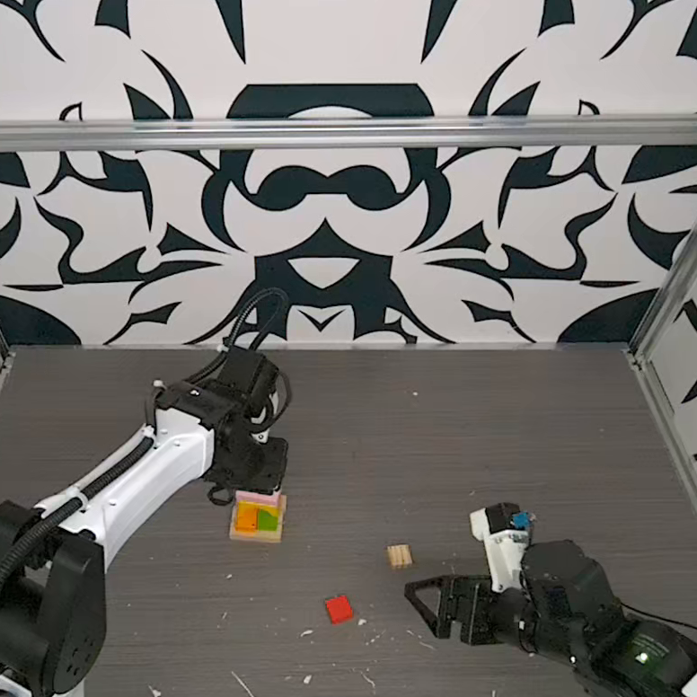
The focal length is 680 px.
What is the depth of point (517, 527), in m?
0.72
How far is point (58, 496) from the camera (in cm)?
53.0
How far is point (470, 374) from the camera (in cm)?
124.7
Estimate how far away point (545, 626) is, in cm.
64.9
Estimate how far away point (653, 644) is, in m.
0.58
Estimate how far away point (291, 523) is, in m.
0.99
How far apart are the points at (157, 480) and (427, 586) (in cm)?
32.5
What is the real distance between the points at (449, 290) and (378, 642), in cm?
61.9
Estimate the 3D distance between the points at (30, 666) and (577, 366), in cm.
106.8
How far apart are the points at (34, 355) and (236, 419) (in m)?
0.73
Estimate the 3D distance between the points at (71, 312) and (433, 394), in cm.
66.1
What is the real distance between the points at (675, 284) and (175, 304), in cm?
85.5
